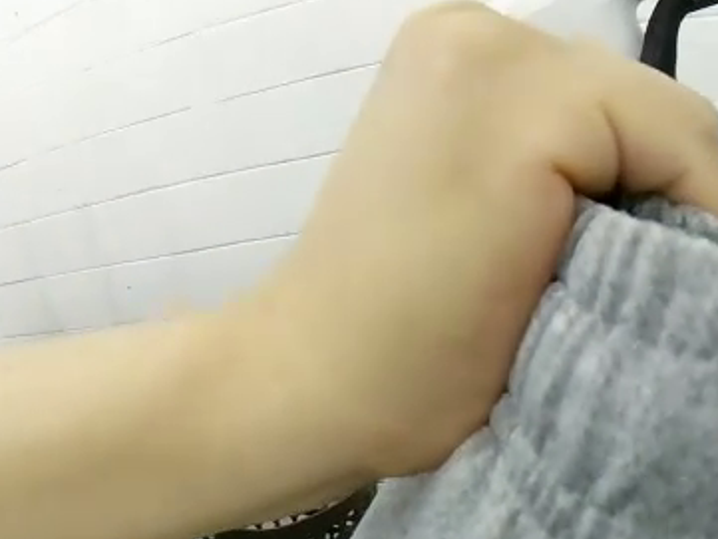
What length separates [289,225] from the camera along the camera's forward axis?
76.07 inches

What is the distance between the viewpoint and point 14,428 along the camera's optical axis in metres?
0.147

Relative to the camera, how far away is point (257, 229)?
196.3cm

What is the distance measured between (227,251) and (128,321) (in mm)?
438

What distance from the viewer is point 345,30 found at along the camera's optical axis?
1797 millimetres

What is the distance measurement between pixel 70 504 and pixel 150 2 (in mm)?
2011

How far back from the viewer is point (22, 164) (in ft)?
7.028

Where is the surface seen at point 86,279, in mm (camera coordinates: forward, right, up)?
(2179, -864, -17)

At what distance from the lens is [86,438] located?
0.469 ft

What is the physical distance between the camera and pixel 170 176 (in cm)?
200.7

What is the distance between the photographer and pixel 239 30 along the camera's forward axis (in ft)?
6.115

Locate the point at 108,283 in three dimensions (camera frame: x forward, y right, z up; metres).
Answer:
(2.159, -0.782, -0.031)

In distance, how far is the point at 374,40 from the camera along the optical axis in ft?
5.842

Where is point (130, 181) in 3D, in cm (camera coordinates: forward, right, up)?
(205.1, -67.3, 26.8)

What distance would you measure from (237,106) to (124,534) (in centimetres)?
185.4

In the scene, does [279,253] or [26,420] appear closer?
[26,420]

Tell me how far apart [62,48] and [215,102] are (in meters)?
0.557

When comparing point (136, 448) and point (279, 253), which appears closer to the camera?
point (136, 448)

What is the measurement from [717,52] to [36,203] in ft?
6.615

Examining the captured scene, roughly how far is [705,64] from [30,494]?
179.6 cm
